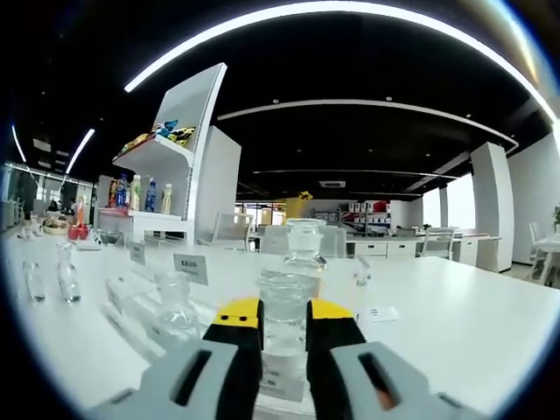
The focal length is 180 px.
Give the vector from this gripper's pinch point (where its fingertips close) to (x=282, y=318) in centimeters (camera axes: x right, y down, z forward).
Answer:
(-1.5, 2.1, -1.2)

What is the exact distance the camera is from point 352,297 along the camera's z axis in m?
0.136

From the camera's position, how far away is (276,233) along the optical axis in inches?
39.54

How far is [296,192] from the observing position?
557.9 cm

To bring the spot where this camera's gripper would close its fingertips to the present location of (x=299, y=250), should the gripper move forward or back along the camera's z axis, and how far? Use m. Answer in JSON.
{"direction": "forward", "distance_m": 0.032}

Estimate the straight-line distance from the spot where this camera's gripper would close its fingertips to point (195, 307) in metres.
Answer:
0.101

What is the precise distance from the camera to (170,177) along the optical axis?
95.1 centimetres

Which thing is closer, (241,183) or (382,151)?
(382,151)

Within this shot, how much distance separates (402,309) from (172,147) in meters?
1.085

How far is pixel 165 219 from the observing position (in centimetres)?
76.8

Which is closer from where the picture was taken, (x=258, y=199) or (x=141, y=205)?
(x=141, y=205)

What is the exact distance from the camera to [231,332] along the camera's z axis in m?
0.061

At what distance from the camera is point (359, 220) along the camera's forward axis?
17.187ft

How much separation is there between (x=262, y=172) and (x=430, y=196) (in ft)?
17.086

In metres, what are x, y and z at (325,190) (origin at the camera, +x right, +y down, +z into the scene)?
(1.175, -0.617, 5.539)

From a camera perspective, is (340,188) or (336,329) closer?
(336,329)

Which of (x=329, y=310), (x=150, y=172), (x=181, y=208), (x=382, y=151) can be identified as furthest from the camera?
(x=382, y=151)

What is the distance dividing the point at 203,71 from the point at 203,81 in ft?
0.582

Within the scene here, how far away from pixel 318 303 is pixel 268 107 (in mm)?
3013

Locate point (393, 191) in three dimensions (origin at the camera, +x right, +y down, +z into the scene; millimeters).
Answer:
(3145, -573, 4823)

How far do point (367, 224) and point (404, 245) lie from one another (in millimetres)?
3375

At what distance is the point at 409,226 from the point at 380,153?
260.1cm

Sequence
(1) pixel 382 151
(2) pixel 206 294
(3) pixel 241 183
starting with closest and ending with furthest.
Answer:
(2) pixel 206 294 < (1) pixel 382 151 < (3) pixel 241 183

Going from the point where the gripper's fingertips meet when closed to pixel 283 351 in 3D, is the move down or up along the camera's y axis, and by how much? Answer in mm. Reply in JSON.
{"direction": "down", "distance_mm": 44}

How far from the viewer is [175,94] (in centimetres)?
114.1

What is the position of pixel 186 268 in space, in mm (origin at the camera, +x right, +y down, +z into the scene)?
(-106, 61, 166)

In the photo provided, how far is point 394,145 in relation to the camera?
333.2cm
